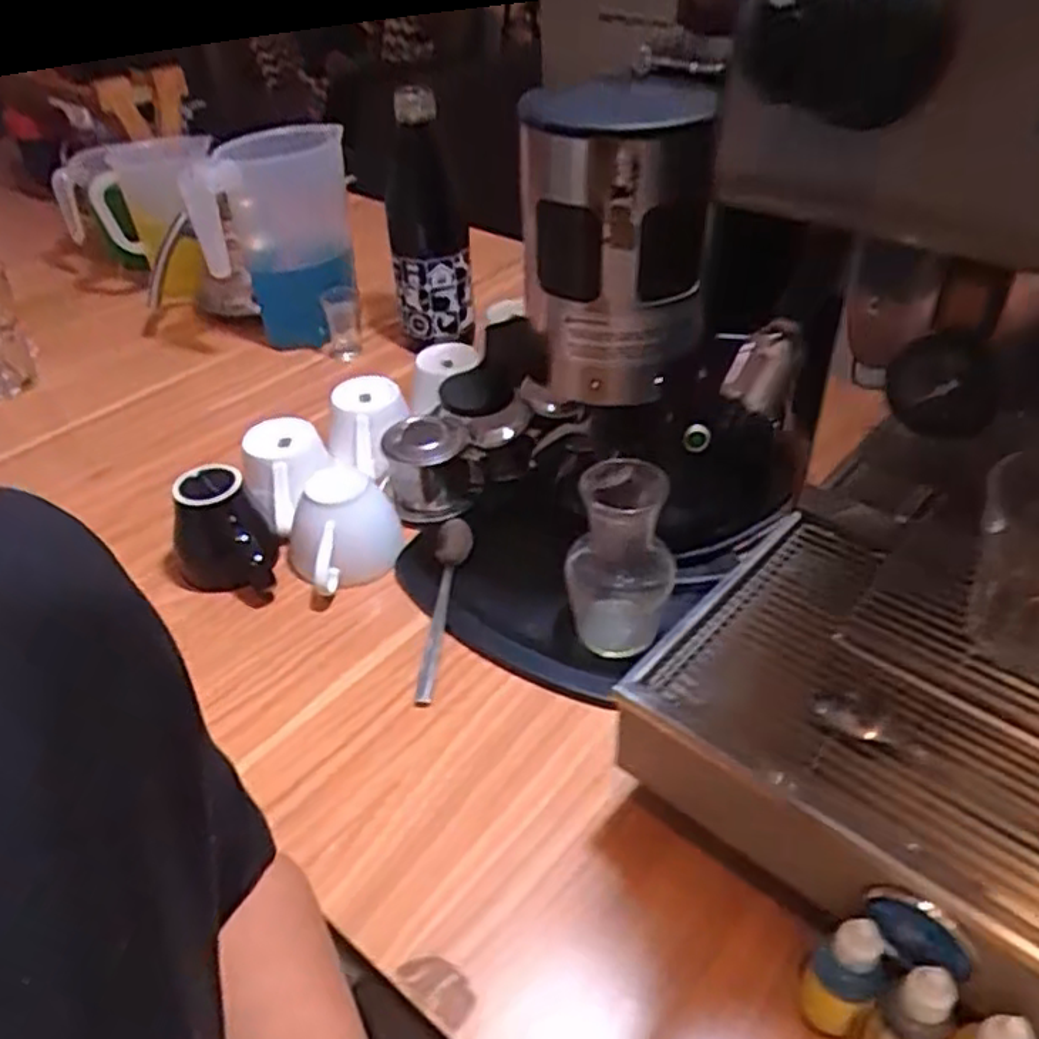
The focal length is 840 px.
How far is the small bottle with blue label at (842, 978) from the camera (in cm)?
37.8
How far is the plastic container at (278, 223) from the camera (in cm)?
96.4
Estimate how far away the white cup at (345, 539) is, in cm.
64.8
